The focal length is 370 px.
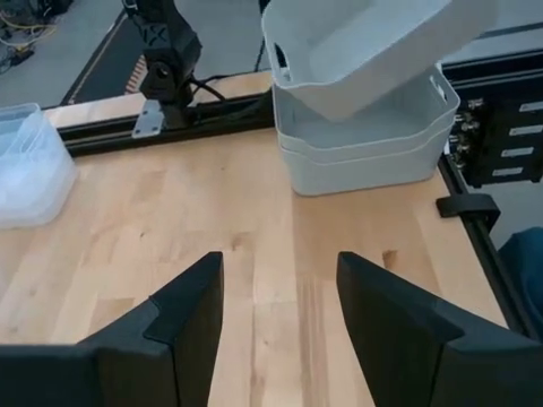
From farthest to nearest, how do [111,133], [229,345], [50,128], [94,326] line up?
[111,133] > [50,128] > [94,326] > [229,345]

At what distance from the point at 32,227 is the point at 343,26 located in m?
0.525

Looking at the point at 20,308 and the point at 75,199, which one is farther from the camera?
the point at 75,199

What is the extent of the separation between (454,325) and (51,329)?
457mm

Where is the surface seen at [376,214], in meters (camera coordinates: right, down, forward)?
(0.121, 0.013, 0.437)

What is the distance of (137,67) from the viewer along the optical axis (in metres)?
2.713

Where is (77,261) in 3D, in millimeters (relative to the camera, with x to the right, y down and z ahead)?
(-254, 76, 462)

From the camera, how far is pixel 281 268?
0.407m

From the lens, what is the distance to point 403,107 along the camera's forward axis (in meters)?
0.536

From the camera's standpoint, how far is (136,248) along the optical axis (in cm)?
46.0

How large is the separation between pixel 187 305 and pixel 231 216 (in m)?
0.402

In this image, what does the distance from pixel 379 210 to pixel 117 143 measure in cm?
43.3

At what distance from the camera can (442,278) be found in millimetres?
371

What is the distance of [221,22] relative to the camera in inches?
119.19

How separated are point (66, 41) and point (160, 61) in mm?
3689

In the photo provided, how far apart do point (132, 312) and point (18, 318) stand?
462mm

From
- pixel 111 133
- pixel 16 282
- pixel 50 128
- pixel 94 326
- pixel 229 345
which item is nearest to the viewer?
pixel 229 345

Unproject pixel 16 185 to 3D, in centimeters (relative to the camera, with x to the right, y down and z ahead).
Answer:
(-35.1, -2.4, 47.8)

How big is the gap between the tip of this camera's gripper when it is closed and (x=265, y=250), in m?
0.319

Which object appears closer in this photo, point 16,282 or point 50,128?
point 16,282

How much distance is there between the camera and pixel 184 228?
1.539 feet

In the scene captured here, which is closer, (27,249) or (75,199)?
(27,249)

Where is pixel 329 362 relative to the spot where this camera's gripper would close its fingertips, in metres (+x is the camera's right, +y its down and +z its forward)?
(0.049, 0.124, 0.223)

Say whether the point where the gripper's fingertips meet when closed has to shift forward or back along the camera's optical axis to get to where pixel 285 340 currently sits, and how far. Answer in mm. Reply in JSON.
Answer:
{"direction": "forward", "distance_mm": 243}

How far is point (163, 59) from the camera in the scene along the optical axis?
507 millimetres

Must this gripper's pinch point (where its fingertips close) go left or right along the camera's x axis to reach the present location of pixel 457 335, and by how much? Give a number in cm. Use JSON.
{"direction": "right", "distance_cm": 2.7}

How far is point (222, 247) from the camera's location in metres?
0.440
